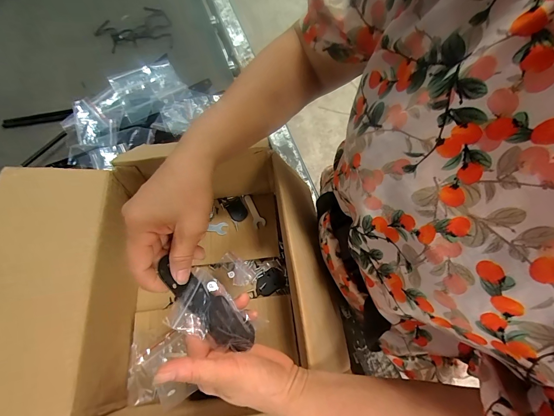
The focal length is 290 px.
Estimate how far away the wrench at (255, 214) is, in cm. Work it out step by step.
Opposite edges: (246, 195), (261, 226)
Real size across the line of sight ~ 6.1 cm
Size in the image = sqrt((261 - 246)**2 + (226 - 195)**2) = 34 px
Distance from the camera = focal length * real size / size in the image = 290 * 6.1 / 34 = 52.0 cm
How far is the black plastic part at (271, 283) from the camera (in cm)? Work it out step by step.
Opposite edges: (256, 281), (286, 281)
Real size across the line of sight ~ 4.7 cm
Size in the image = 286 - 256 = 30 px
Distance from the camera = focal length * real size / size in the image = 290 * 4.7 / 30 = 45.4 cm
